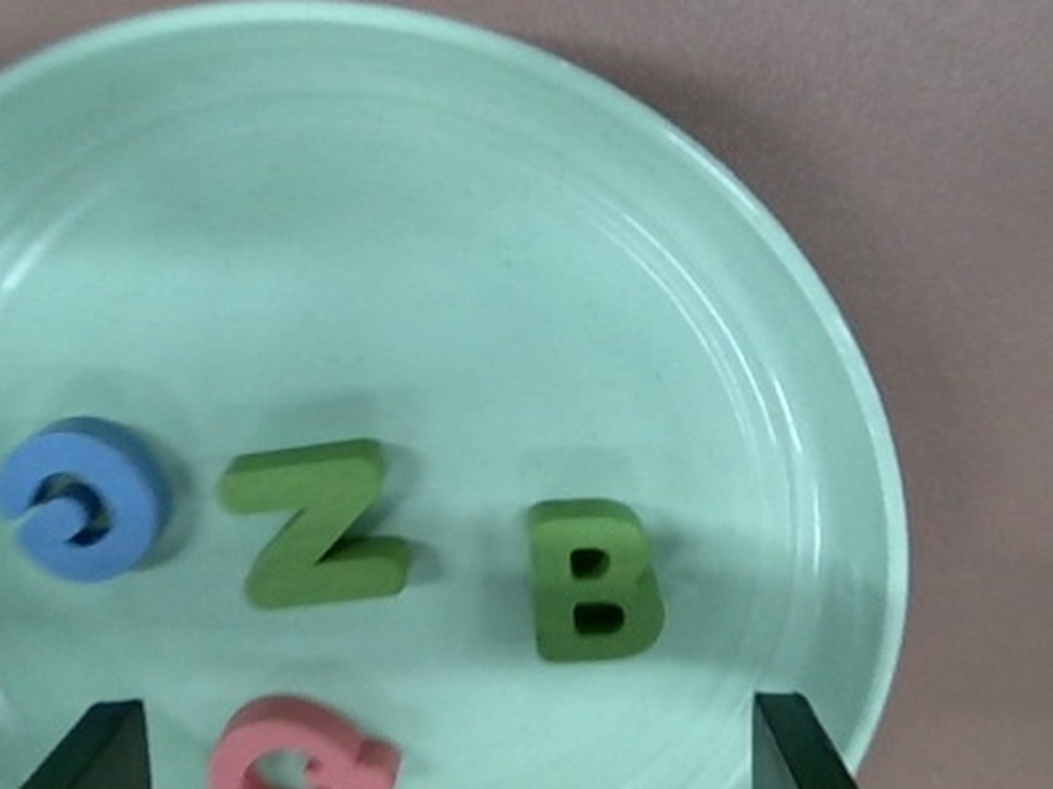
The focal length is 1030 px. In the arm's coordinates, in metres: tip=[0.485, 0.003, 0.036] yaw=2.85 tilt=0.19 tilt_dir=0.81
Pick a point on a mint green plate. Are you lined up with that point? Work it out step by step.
Mint green plate: at (233, 230)
Going straight down, the gripper lands at: (477, 592)
Gap right in the image ≈ -0.042 m
Gap up in the image ≈ 0.072 m
Image right, in the arm's axes = (cos(yaw), sin(yaw)) = (cos(2.85), sin(2.85)) = (-0.958, 0.287)
Image up, in the arm's axes = (-sin(yaw), cos(yaw)) = (-0.287, -0.958)
Move = gap right × image right + gap up × image up = -0.042 × (-0.958, 0.287) + 0.072 × (-0.287, -0.958) = (0.020, -0.081) m
Goal = tip + move = (0.485, 0.003) + (0.020, -0.081) = (0.505, -0.078) m
Distance to move = √(0.020² + (-0.081)²) = 0.083 m
Lined up (within 0.02 m)? 0.083 ≥ 0.02, so no
